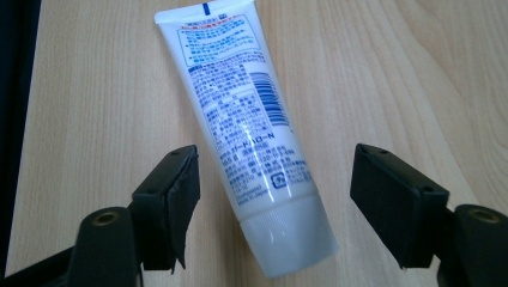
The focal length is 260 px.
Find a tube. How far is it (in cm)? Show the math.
Location: (246, 120)
Endpoints: (211, 148), (288, 117)
Size in the image = √((288 − 211)² + (148 − 117)²) = 83 px
True size ≈ 3.9 cm
Depth = focal length × true size / size in the image = 260 × 3.9 / 83 = 12.2 cm
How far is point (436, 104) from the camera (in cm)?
16.2
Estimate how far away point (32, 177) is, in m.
0.14
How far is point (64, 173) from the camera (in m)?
0.14
